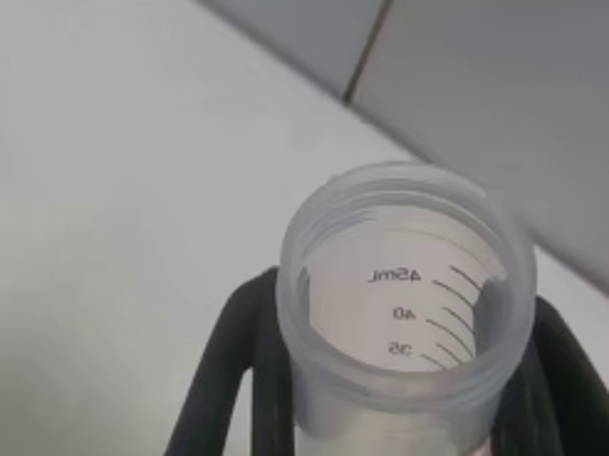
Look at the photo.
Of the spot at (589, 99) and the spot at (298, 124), the spot at (589, 99) is higher.
